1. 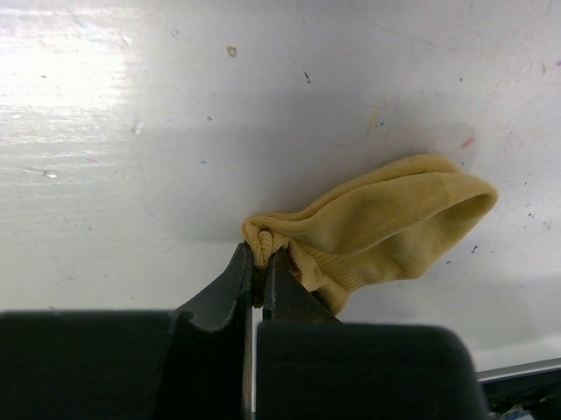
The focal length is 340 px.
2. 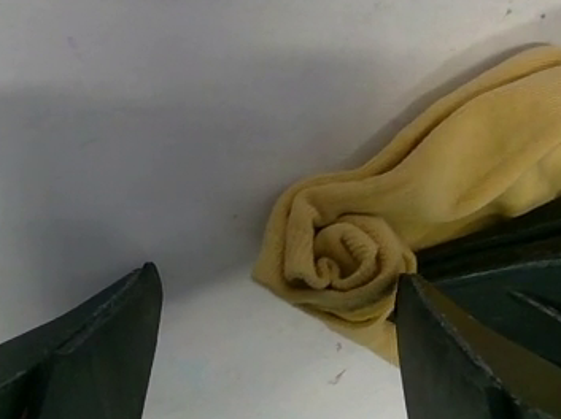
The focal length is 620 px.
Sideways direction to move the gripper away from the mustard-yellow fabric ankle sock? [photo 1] Left.
